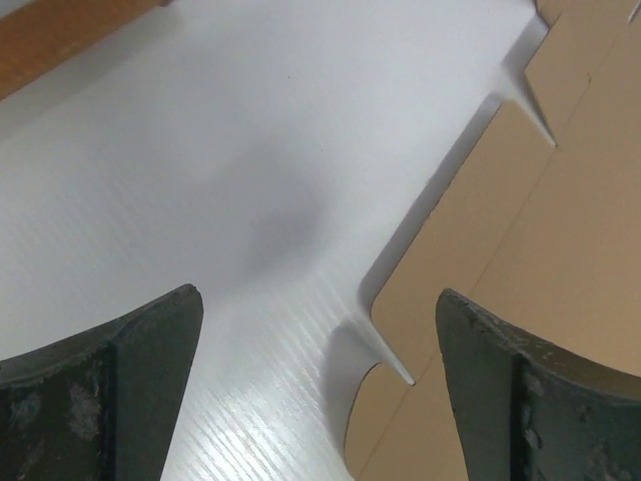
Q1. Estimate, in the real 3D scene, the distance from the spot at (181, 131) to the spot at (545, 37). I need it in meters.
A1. The segment joining the spot at (181, 131) and the spot at (545, 37) has a length of 0.233 m.

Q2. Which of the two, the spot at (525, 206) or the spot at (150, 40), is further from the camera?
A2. In this photo, of the spot at (525, 206) and the spot at (150, 40), the more distant one is the spot at (525, 206).

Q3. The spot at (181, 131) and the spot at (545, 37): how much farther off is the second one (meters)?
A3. Along the viewing axis, the spot at (545, 37) lies beyond the spot at (181, 131) by 0.073 m.

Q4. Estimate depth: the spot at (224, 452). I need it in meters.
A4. Looking through the camera, the spot at (224, 452) is about 0.201 m away.

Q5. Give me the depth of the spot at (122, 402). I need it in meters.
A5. Looking through the camera, the spot at (122, 402) is about 0.095 m away.

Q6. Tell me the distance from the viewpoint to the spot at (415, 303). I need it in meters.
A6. In this image, the depth of the spot at (415, 303) is roughly 0.236 m.

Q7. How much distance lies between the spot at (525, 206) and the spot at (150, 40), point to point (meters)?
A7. Going straight from the spot at (525, 206) to the spot at (150, 40) covers 0.225 m.

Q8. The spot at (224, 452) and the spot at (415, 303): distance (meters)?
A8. The direct distance between the spot at (224, 452) and the spot at (415, 303) works out to 0.121 m.

